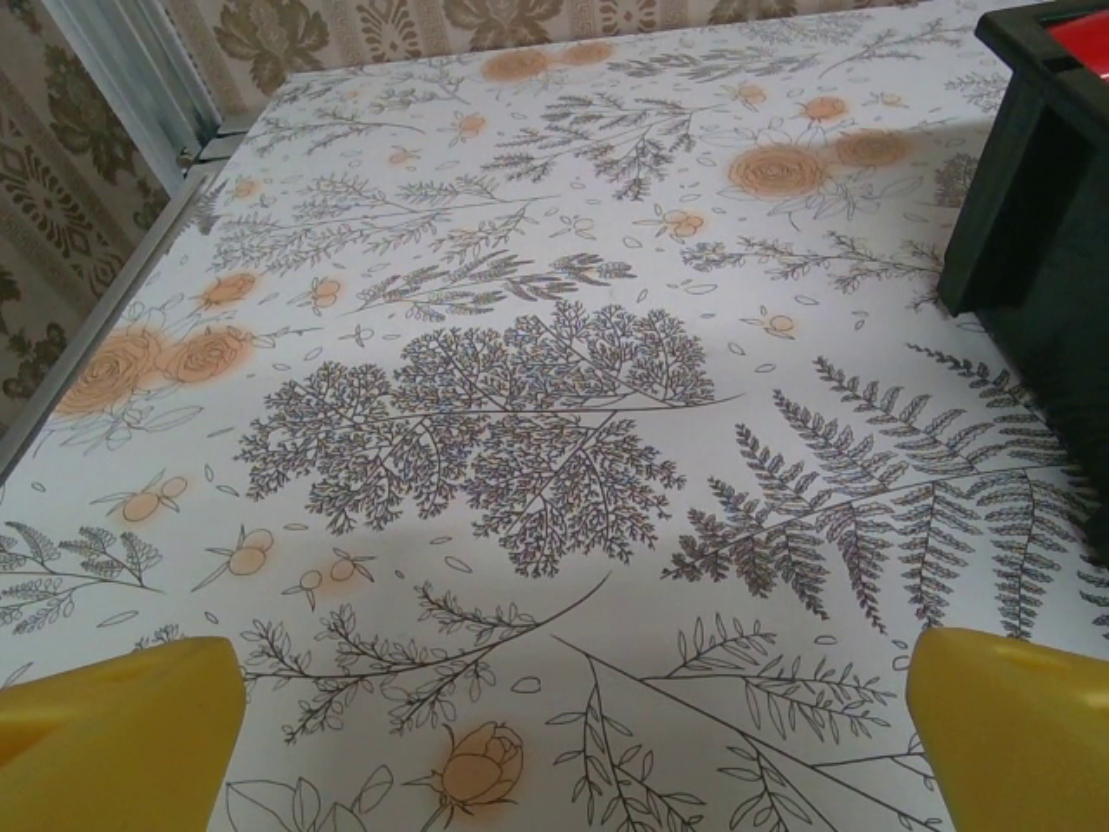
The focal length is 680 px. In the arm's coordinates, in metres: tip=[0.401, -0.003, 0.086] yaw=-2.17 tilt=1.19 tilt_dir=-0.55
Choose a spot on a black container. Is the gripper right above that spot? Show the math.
Black container: pixel (1026, 267)
Where the gripper would land: (612, 792)
Gap right in the picture ≈ 0.126 m
Gap up in the picture ≈ 0.120 m
Picture right, in the arm's axes = (cos(yaw), sin(yaw)) = (cos(-2.17), sin(-2.17)) = (-0.564, -0.826)
Picture up, in the arm's axes = (-sin(yaw), cos(yaw)) = (0.826, -0.564)
Move = gap right × picture right + gap up × picture up = 0.126 × (-0.564, -0.826) + 0.120 × (0.826, -0.564) = (0.028, -0.172) m
Target = tip + move = (0.401, -0.003) + (0.028, -0.172) = (0.429, -0.175) m
Length of the move = √(0.028² + (-0.172)²) = 0.174 m
Lined up (within 0.02 m)? 0.174 ≥ 0.02, so no
